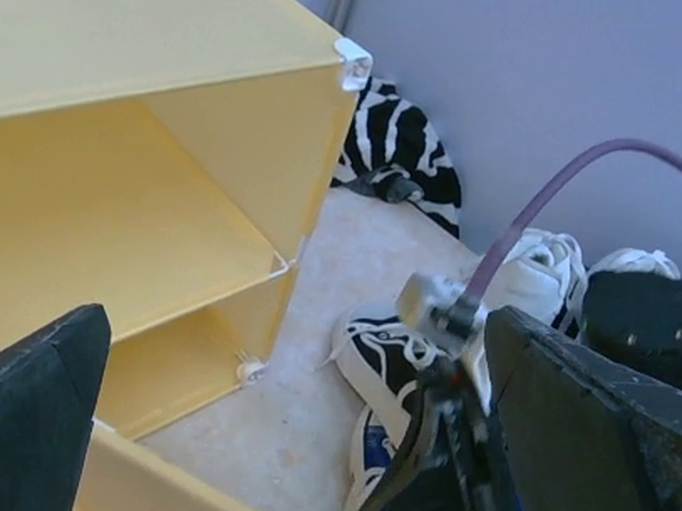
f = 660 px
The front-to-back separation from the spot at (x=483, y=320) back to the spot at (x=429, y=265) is 0.505m.
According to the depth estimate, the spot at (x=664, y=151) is 0.755m from the camera.
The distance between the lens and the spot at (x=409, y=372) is 0.571m.
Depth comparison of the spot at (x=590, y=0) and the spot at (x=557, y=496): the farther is the spot at (x=590, y=0).
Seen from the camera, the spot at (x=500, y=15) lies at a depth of 0.838m.
